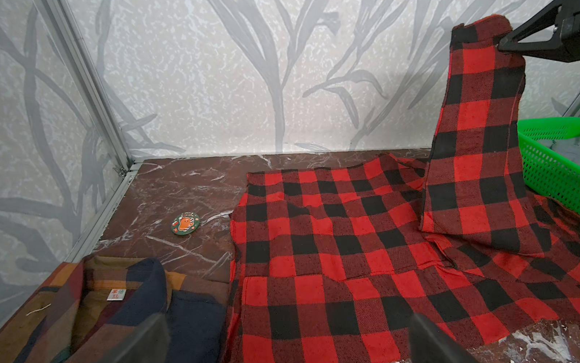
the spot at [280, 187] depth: 20.2 inches
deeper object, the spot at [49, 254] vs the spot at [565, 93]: The spot at [565, 93]
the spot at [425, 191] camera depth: 15.9 inches
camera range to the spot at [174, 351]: 10.0 inches
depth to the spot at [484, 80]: 14.2 inches
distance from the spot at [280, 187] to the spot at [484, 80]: 14.6 inches
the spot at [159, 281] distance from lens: 11.7 inches
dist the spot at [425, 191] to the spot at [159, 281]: 16.2 inches
